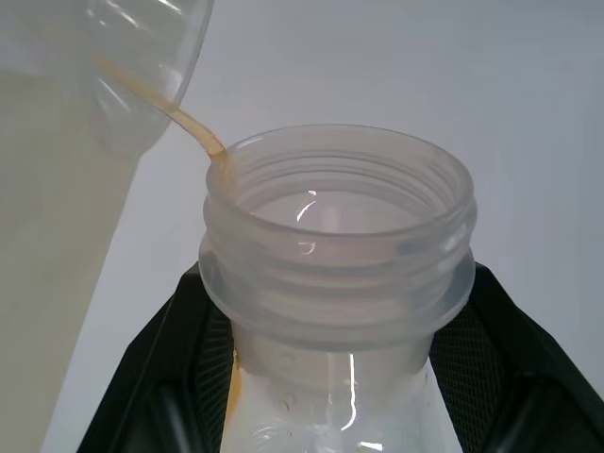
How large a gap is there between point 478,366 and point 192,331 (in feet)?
0.170

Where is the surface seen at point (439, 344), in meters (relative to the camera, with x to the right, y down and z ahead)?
(0.031, 0.025, 0.079)

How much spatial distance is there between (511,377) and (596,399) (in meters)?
0.013

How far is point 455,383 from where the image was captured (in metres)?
0.075

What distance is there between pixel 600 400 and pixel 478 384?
0.018 m

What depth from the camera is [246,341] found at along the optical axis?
7.2cm

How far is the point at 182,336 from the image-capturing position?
0.207ft

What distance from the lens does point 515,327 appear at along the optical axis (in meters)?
0.066

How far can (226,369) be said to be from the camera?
73mm

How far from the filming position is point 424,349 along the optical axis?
78mm

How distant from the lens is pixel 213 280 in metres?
0.072

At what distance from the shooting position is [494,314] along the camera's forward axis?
0.067m

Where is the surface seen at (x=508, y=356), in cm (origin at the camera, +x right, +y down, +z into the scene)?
(3.5, 2.2, 6.1)

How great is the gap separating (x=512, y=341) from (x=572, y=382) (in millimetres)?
10

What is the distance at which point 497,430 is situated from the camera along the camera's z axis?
63 mm

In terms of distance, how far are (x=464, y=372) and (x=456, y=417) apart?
0.012 meters

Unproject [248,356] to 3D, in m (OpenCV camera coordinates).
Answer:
(-0.010, 0.027, 0.077)
